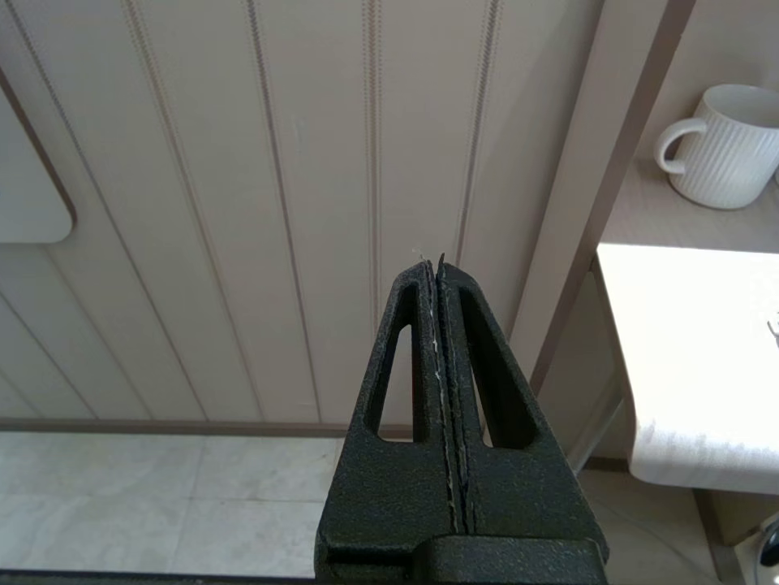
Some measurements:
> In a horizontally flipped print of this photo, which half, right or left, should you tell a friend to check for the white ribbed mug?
Left.
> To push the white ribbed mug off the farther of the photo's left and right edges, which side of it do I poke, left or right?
Right.
